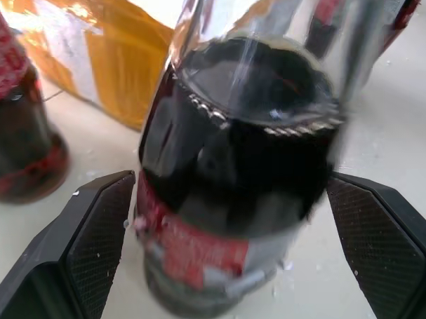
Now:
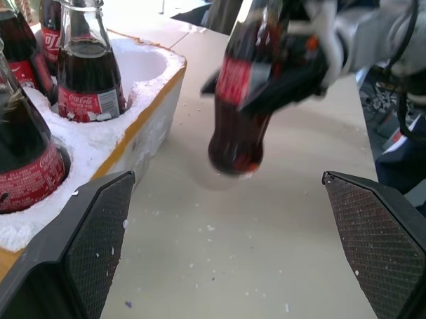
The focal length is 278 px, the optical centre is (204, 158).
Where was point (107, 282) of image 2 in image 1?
on the gripper
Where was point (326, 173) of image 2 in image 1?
on the gripper
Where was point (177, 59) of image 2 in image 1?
out of view
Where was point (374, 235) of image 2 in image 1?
on the gripper
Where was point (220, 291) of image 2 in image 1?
hidden
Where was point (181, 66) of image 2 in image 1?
out of view
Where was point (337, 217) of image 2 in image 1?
on the gripper
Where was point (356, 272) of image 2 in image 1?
on the gripper
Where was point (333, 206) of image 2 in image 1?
on the gripper
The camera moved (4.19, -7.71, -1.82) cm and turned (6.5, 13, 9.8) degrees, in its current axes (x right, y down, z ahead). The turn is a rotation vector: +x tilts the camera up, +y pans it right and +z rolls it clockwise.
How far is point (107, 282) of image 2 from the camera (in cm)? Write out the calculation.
Match in image 1: it moves with the camera, so can't triangulate
Depth ≈ 7.5 cm
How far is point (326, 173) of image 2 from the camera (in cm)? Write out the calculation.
Match in image 1: it moves with the camera, so can't triangulate
Depth ≈ 10.4 cm
